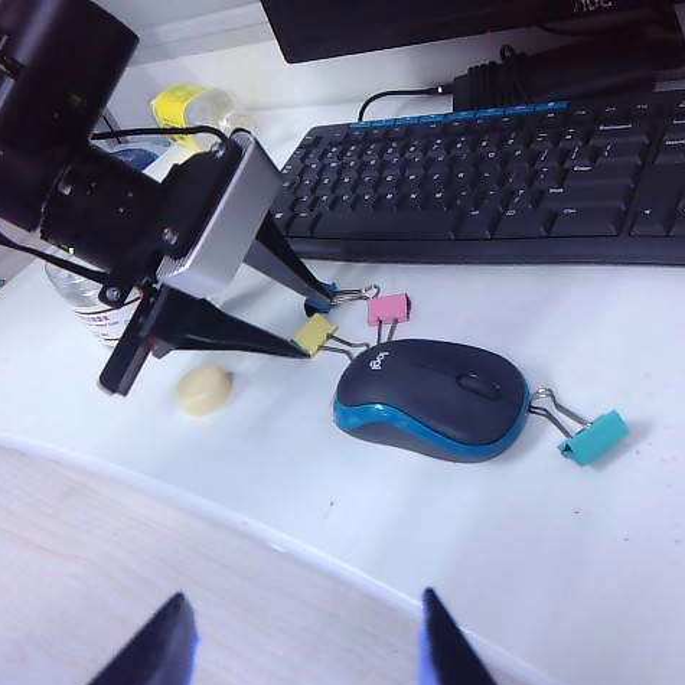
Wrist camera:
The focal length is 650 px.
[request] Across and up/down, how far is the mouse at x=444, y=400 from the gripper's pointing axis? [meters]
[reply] right by 0.038 m, down by 0.095 m
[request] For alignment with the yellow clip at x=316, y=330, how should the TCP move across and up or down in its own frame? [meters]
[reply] left by 0.032 m, down by 0.126 m
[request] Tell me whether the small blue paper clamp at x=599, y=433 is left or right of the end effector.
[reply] right
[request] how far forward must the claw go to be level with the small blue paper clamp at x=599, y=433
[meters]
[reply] approximately 0.155 m
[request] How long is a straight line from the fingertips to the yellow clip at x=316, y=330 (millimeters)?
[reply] approximately 320 mm
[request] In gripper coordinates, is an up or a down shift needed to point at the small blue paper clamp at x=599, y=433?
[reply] down
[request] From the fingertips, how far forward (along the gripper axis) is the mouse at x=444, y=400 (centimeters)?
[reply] approximately 17.8 cm
